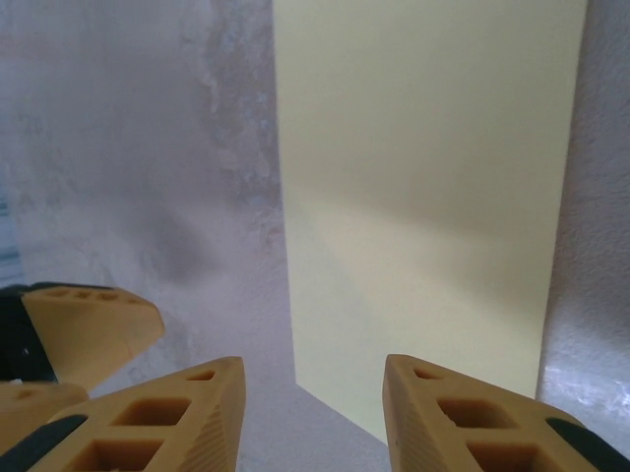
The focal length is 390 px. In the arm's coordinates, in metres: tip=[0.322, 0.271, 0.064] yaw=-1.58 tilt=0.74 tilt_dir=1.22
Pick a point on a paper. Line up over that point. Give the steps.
Paper: pixel (433, 197)
Going straight down, the gripper lands at: (416, 306)
Gap right in the image ≈ 0.004 m
Gap up in the image ≈ 0.038 m
Image right, in the arm's axes = (cos(yaw), sin(yaw)) = (cos(-1.58), sin(-1.58)) = (-0.009, -1.000)
Image up, in the arm's axes = (-sin(yaw), cos(yaw)) = (1.000, -0.009)
Move = gap right × image right + gap up × image up = 0.004 × (-0.009, -1.000) + 0.038 × (1.000, -0.009) = (0.038, -0.004) m
New position = tip + move = (0.322, 0.271) + (0.038, -0.004) = (0.360, 0.267) m
Length of the move = √(0.038² + (-0.004)²) = 0.038 m
Already lined up (within 0.02 m)? 0.038 ≥ 0.02, so no
